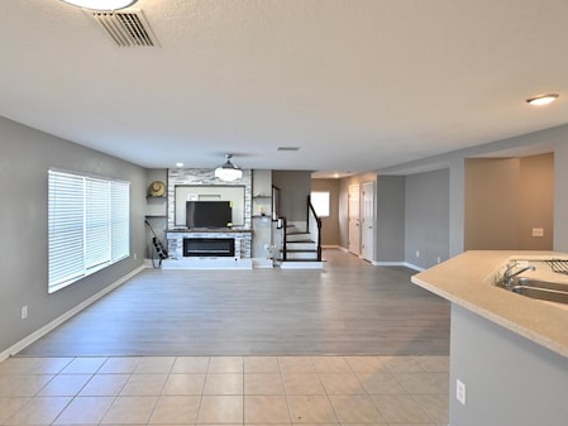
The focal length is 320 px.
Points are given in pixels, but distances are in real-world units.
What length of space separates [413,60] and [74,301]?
4795 millimetres

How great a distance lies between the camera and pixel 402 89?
2417mm

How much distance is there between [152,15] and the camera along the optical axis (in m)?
1.34

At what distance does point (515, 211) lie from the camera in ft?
18.7

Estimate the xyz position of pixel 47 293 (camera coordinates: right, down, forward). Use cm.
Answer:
(-286, 97, 361)

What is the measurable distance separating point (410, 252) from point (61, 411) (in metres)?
7.73

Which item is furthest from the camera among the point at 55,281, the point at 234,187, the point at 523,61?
the point at 234,187

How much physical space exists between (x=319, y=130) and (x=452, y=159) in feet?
9.85

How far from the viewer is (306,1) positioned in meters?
1.31

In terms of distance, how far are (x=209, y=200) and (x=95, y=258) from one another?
3.31 meters

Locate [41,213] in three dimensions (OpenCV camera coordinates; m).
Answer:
(-2.86, 0.00, 3.49)

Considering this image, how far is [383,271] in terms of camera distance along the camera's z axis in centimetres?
774

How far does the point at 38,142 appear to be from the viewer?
3395 mm

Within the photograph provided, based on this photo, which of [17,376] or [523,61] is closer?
[523,61]

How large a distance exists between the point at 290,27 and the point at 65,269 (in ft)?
13.9

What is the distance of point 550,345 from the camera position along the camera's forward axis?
4.40ft

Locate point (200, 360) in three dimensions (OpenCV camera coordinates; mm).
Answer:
(-830, 1436, 3116)

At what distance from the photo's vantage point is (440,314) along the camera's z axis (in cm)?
484

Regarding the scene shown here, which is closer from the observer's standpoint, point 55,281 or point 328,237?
point 55,281

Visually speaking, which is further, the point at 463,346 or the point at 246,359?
the point at 246,359

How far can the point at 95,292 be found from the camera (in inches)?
192

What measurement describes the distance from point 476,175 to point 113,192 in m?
6.08

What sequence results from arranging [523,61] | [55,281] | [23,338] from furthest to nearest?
1. [55,281]
2. [23,338]
3. [523,61]
